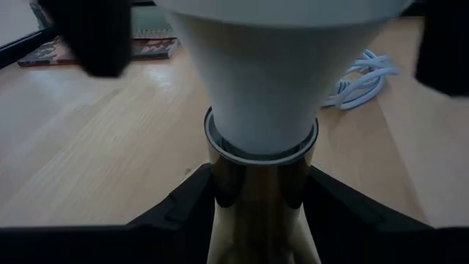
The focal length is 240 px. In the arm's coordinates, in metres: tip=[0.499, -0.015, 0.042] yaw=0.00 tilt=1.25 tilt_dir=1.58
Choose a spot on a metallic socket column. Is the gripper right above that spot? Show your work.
Metallic socket column: at (259, 182)
Spot straight below the gripper: (257, 227)
Gap right in the picture ~ -0.002 m
Gap up in the picture ~ -0.023 m (measured parallel to the ground, though from here the point appears above the landing spot)
Picture right, in the arm's axes = (cos(yaw), sin(yaw)) = (cos(0.00), sin(0.00)) = (1.000, 0.000)
Picture up, in the arm's axes = (-sin(yaw), cos(yaw)) = (0.000, 1.000)
Move = gap right * picture right + gap up * picture up = -0.002 * (1.000, 0.000) + (-0.023) * (0.000, 1.000) = (-0.002, -0.023) m
Goal = tip + move = (0.499, -0.015) + (-0.002, -0.023) = (0.497, -0.038) m
Distance to move = sqrt((-0.002)**2 + (-0.023)**2) = 0.023 m
Lined up (within 0.02 m)? 0.023 >= 0.02, so no
